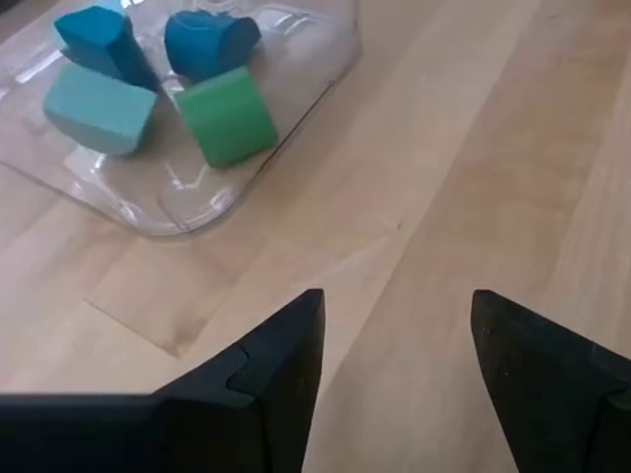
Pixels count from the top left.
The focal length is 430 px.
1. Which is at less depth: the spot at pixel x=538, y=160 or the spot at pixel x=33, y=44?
the spot at pixel x=538, y=160
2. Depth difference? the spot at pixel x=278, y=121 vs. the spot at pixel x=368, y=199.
about 3.1 centimeters
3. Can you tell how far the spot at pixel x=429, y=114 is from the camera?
about 17.6 centimeters
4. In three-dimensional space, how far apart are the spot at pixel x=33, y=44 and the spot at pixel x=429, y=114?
about 23.1 centimeters
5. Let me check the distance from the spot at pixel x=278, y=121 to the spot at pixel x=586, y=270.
about 13.4 centimeters
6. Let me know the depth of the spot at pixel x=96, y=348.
about 14.6 centimeters
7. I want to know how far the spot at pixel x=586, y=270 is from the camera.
about 12.8 centimeters
